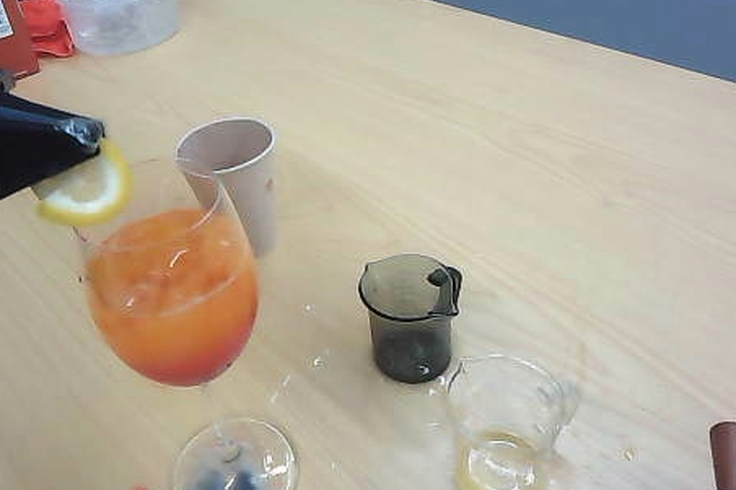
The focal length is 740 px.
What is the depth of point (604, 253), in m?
0.535
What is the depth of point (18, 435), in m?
0.474
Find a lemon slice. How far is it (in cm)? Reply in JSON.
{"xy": [87, 189], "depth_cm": 32.5}
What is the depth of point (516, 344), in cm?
48.0
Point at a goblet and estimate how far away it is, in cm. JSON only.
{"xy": [171, 282], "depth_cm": 31.4}
